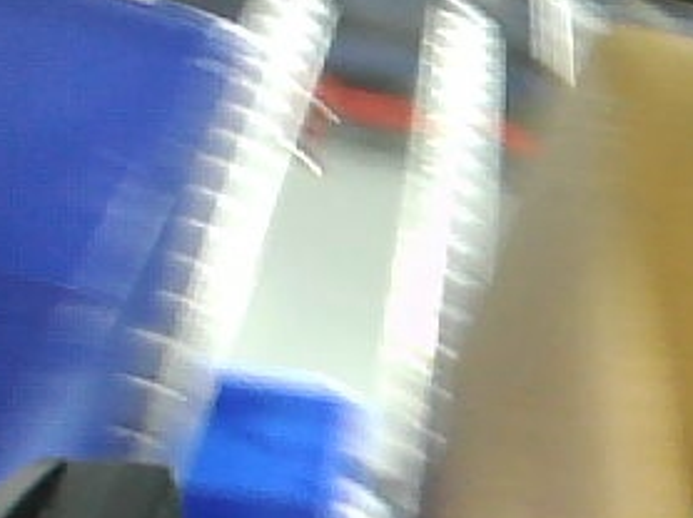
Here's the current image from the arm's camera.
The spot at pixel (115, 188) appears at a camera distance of 62.3 centimetres.
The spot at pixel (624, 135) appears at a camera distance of 41.0 centimetres.
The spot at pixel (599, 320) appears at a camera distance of 31.1 centimetres.
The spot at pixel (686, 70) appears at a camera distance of 39.7 centimetres.
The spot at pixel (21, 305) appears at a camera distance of 65.1 centimetres.
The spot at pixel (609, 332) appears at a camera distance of 30.0 centimetres.
